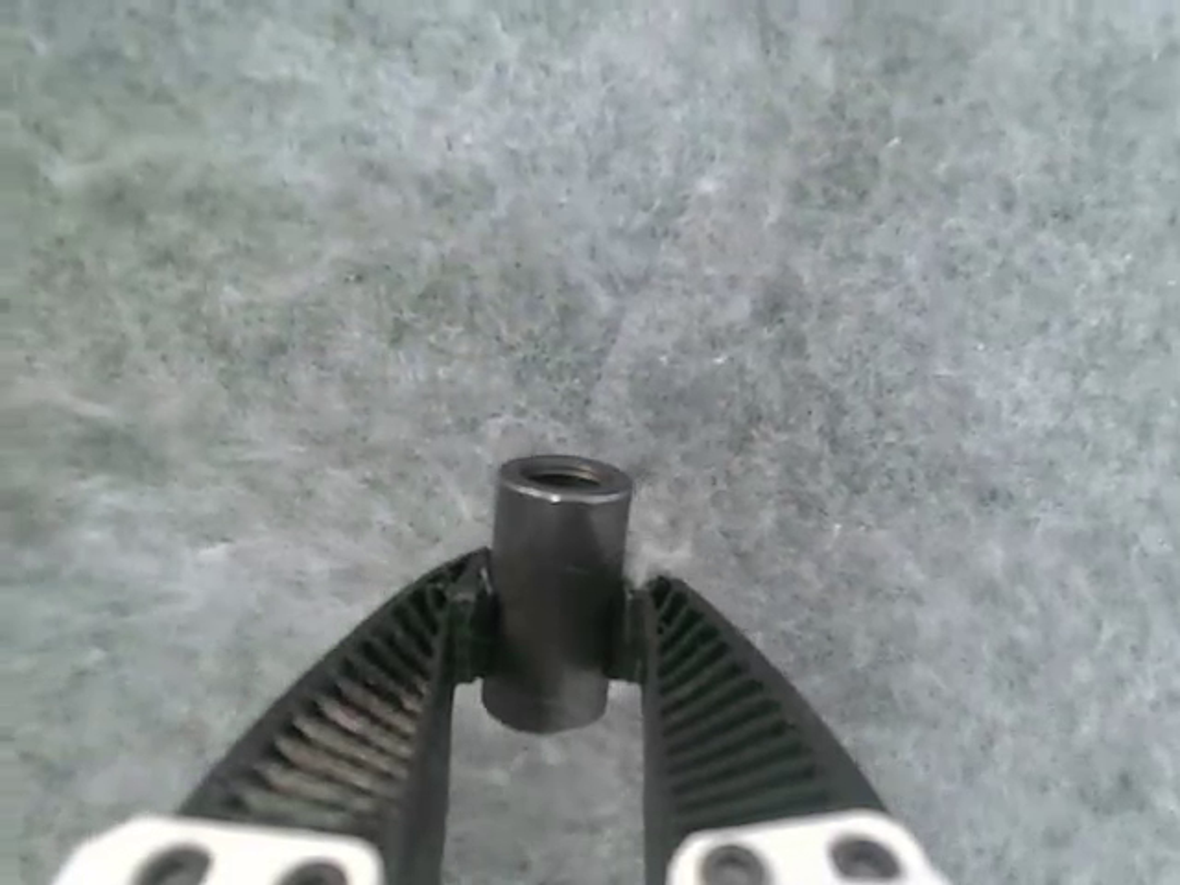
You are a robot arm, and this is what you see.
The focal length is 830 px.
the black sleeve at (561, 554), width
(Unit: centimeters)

2 centimeters

